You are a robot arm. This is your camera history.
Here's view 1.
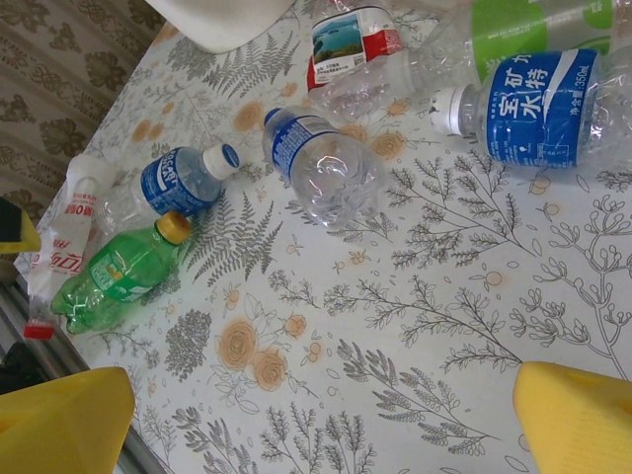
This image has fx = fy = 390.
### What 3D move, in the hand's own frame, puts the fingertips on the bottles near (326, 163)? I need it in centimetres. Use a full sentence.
In the end effector's own frame, reaching the bottles near (326, 163) takes a move of 0.5cm right, 0.8cm up and 18.1cm forward.

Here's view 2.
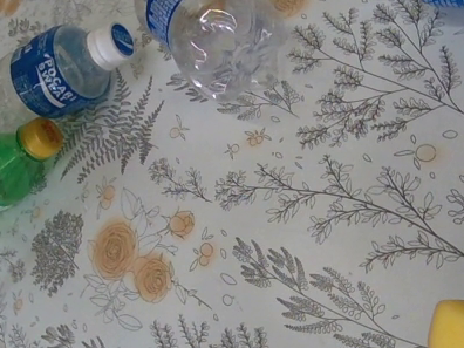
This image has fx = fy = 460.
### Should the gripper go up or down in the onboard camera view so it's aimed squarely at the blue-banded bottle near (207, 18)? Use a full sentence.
Per the wrist feed, pointing the jaws at the blue-banded bottle near (207, 18) needs a move up.

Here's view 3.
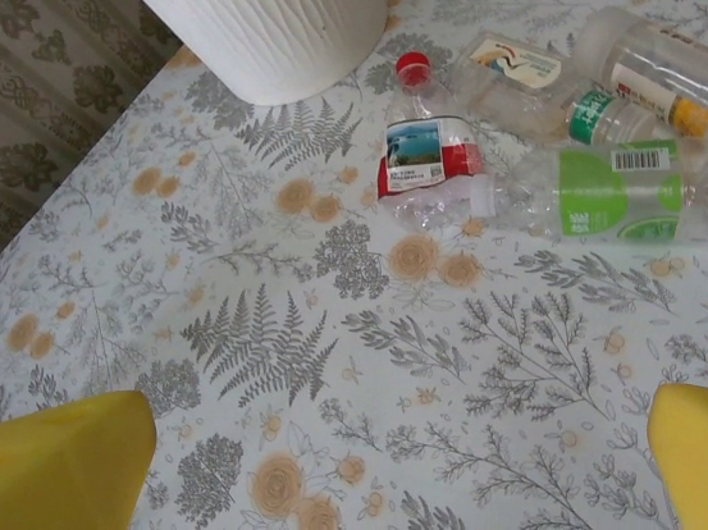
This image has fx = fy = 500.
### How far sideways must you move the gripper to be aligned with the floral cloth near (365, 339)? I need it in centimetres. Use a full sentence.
The horizontal offset in the image from the tool tip to the floral cloth near (365, 339) is 2.2cm left.

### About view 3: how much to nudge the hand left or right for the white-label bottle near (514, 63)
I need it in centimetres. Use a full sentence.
The lateral shift required before the jaws line up with the white-label bottle near (514, 63) is 9.6cm right.

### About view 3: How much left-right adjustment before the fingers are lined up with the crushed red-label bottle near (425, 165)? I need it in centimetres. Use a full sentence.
The lateral offset of the crushed red-label bottle near (425, 165) from the gripper fingertips is 2.6cm right.

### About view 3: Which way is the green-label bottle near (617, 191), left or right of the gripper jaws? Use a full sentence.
With the gripper as reference, the green-label bottle near (617, 191) sits to the right.

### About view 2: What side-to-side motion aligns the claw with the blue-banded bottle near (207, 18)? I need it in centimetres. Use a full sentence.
The side-to-side move that centers the gripper on the blue-banded bottle near (207, 18) is 0.6cm right.

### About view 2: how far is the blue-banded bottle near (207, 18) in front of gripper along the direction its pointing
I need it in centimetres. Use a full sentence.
In the gripper's forward direction, the gap from the tips to the blue-banded bottle near (207, 18) measures 18.0cm.

